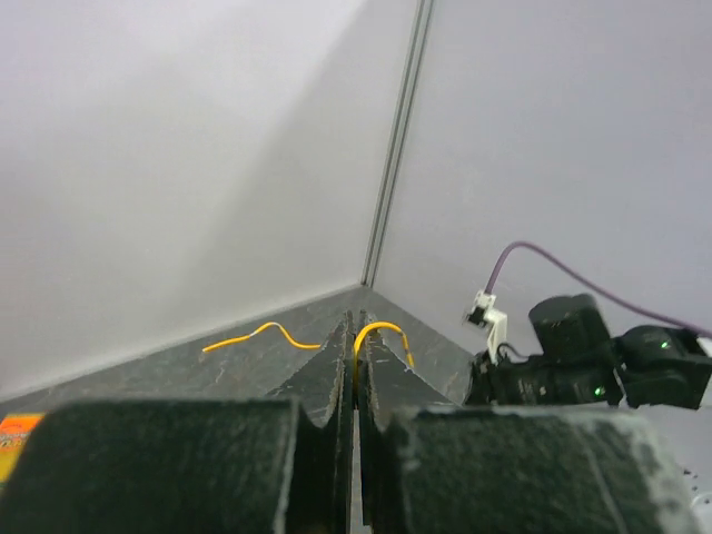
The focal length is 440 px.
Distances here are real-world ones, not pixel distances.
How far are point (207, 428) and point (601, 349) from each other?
481 mm

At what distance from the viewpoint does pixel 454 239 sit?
1.018m

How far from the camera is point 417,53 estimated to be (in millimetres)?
978

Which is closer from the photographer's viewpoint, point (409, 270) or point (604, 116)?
point (604, 116)

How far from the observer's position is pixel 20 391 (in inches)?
26.63

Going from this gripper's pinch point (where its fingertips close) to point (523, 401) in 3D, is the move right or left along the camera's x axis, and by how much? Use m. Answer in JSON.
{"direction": "right", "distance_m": 0.177}

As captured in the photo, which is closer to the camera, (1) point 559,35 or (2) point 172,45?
(2) point 172,45

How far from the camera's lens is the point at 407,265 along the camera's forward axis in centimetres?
112.9

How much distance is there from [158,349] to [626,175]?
2.950 ft

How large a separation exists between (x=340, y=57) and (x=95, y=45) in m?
0.442

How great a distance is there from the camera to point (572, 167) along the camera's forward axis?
0.804 meters

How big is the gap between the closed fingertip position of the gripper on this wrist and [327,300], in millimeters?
935

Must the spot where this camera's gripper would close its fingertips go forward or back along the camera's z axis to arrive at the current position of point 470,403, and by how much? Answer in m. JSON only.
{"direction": "forward", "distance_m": 0.362}

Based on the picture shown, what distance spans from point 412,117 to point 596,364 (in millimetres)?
758

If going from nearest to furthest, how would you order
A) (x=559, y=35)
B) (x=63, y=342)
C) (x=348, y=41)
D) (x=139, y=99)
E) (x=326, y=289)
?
1. (x=139, y=99)
2. (x=63, y=342)
3. (x=559, y=35)
4. (x=348, y=41)
5. (x=326, y=289)

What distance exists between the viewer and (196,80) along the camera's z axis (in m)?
0.691

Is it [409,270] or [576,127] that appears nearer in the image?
[576,127]

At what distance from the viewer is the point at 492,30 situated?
33.81 inches

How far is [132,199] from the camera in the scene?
2.292 ft

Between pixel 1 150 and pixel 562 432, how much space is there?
734mm

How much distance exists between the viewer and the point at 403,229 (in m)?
1.120

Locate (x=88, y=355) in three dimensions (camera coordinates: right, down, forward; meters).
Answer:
(-0.477, 0.152, 0.751)

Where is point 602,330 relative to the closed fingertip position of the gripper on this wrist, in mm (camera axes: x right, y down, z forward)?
(244, 44, 288)

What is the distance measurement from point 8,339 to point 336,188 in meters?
0.662

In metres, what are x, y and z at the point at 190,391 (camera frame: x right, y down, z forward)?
(-0.293, 0.209, 0.739)

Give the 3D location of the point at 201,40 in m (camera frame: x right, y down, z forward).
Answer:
(-0.250, -0.354, 0.672)

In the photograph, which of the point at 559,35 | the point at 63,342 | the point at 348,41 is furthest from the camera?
the point at 348,41
